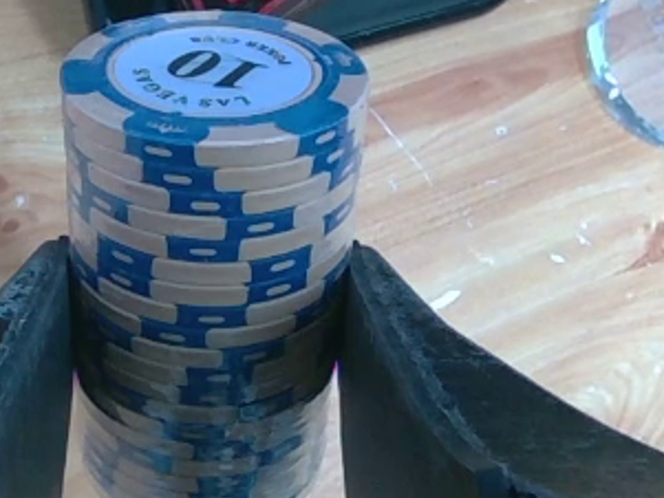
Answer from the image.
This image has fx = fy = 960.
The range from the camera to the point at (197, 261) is 11.5 centimetres.
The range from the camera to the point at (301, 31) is 13.0 centimetres.
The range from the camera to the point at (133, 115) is 10.9 centimetres.
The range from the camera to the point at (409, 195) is 27.3 centimetres.
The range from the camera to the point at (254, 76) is 11.9 centimetres.
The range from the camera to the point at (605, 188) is 29.7 centimetres.
